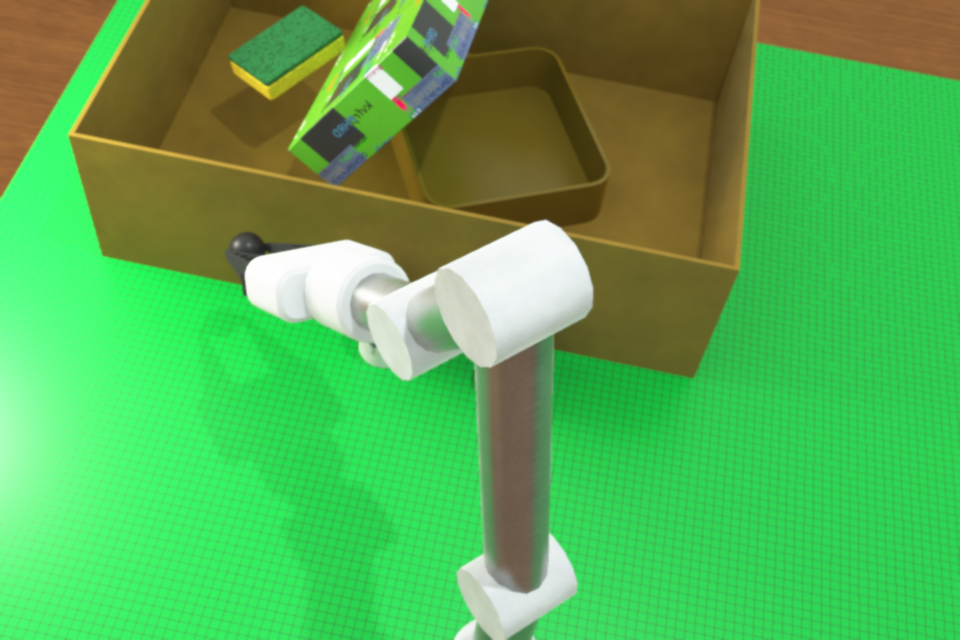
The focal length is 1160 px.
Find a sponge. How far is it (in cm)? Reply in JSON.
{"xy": [287, 52], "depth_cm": 118.5}
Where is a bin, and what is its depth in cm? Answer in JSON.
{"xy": [507, 143], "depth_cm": 129.6}
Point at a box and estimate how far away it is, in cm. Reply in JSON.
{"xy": [385, 80], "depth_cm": 101.4}
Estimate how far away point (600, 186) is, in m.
1.200
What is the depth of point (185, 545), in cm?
99.2
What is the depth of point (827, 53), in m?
2.508
